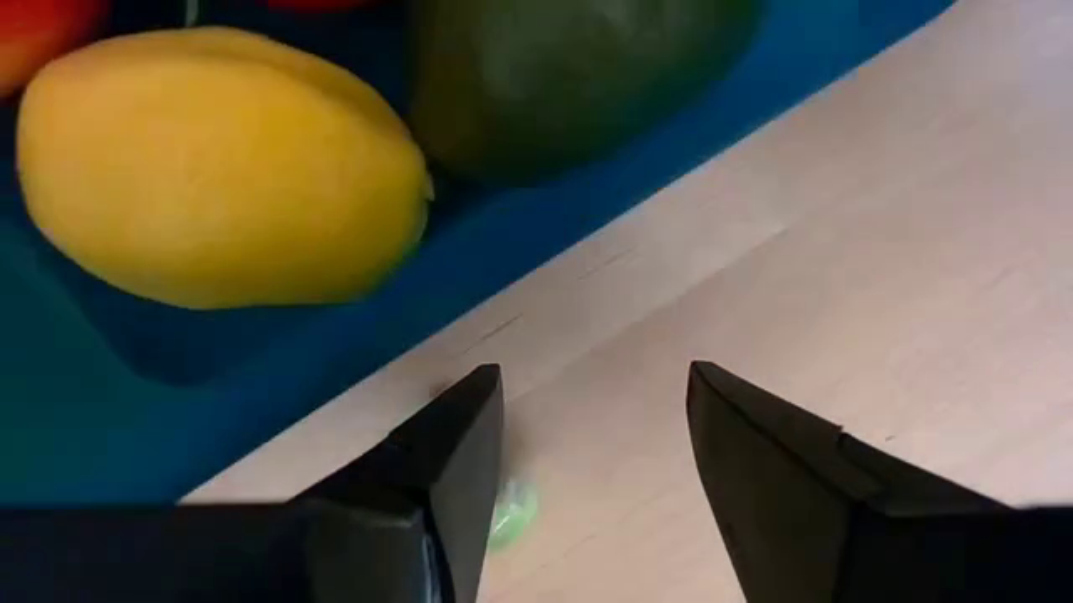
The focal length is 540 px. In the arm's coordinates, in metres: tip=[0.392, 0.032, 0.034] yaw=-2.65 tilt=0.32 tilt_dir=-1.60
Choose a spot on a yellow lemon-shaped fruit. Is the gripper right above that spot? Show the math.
Yellow lemon-shaped fruit: at (220, 168)
Spot straight below the gripper: (553, 359)
Error right in the image ≈ -0.062 m
Error up in the image ≈ 0.040 m
Image right, in the arm's axes = (cos(yaw), sin(yaw)) = (cos(-2.65), sin(-2.65)) = (-0.882, -0.472)
Image up, in the arm's axes = (-sin(yaw), cos(yaw)) = (0.472, -0.882)
Move = error right × image right + error up × image up = -0.062 × (-0.882, -0.472) + 0.040 × (0.472, -0.882) = (0.074, -0.006) m
Goal = tip + move = (0.392, 0.032) + (0.074, -0.006) = (0.466, 0.026) m
Distance to move = √(0.074² + (-0.006)²) = 0.074 m
Lined up (within 0.02 m)? 0.074 ≥ 0.02, so no
